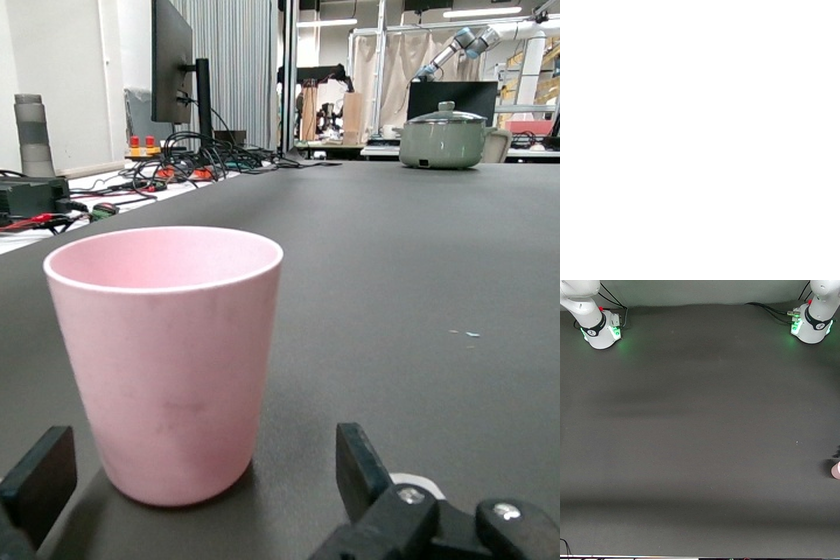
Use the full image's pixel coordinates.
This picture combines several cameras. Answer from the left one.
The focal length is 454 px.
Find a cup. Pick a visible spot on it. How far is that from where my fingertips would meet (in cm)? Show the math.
Where the fingertips would meet: at (209, 455), depth: about 16.4 cm
Cup: at (167, 350), depth: about 12.0 cm
Ahead = object depth - fingertip depth = 12.0 - 16.4 = -4.4 cm
Right of the fingertips: about -0.8 cm
Down from the fingertips: about -4.5 cm
Total distance = sqrt(ahead^2 + right^2 + down^2) = sqrt((-4.4)^2 + (-0.8)^2 + (-4.5)^2) = 6.3 cm
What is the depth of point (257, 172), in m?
1.299
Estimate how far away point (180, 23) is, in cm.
129.9
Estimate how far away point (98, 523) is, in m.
0.145
